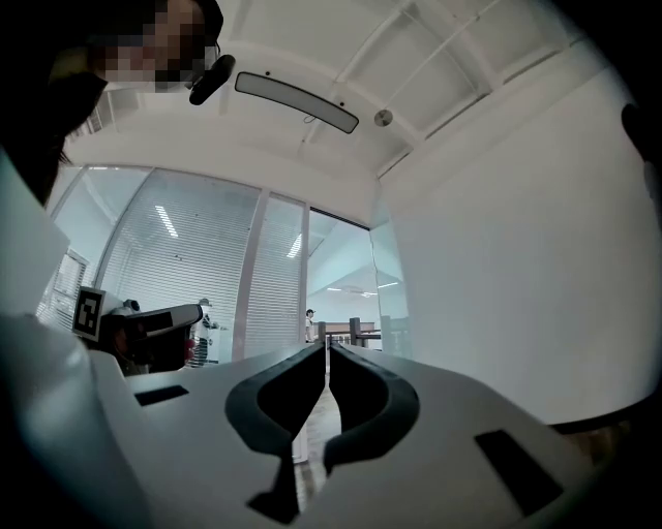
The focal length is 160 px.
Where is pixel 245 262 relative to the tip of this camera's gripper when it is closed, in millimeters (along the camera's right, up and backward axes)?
(-627, 71, -984)

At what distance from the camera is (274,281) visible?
116.8cm

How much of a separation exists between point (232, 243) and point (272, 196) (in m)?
0.638

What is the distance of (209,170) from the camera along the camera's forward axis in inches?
44.92

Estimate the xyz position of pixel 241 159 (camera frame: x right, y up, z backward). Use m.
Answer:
(-0.950, 1.140, -1.357)

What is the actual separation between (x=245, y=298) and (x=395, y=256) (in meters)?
1.555

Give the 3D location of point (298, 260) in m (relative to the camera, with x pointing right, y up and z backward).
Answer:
(-0.272, 0.038, -1.330)

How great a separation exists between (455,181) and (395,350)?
6.575ft

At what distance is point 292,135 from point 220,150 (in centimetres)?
89.5

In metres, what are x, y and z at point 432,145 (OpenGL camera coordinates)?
(1.484, 1.736, -1.673)

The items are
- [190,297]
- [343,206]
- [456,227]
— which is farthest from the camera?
[343,206]

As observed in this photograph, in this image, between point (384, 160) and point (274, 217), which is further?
point (384, 160)

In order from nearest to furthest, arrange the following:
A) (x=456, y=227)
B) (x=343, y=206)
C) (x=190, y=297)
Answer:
(x=190, y=297) → (x=456, y=227) → (x=343, y=206)

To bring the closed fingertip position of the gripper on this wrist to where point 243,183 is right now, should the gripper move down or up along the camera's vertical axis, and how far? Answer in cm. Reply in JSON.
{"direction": "up", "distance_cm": 84.3}

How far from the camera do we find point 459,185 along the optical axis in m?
1.298

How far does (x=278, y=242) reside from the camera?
129.6 centimetres

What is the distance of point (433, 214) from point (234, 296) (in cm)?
208.1

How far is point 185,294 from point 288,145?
78.84 inches

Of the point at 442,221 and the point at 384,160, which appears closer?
the point at 442,221

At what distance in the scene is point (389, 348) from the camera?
1.483 m

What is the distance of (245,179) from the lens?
1.315 metres

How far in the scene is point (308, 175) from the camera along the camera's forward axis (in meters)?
1.772

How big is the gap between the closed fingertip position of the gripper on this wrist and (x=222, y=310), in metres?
1.097

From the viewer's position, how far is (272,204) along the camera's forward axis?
1.392m

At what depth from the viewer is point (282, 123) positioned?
5.006 feet

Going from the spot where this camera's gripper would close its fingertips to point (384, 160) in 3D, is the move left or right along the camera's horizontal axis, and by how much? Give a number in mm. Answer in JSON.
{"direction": "right", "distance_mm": 957}
